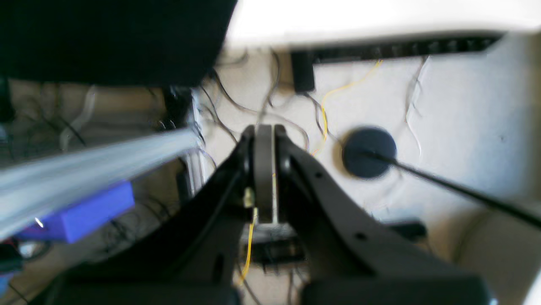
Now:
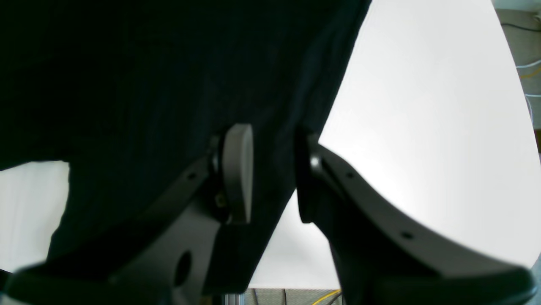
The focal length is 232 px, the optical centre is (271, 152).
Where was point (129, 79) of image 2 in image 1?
out of view
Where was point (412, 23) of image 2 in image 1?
out of view
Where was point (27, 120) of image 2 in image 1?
out of view
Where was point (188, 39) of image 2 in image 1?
out of view
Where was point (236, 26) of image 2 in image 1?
out of view
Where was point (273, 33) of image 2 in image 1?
out of view
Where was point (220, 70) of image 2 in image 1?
out of view
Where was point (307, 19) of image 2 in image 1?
out of view
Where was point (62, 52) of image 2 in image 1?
out of view
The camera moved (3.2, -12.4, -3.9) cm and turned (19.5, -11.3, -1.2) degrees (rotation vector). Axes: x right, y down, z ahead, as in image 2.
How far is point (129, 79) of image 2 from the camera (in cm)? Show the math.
In image 1: out of view, so can't triangulate
Depth by eye ≈ 25.5 cm
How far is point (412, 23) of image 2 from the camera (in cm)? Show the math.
In image 1: out of view, so can't triangulate
Depth by eye ≈ 24.3 cm
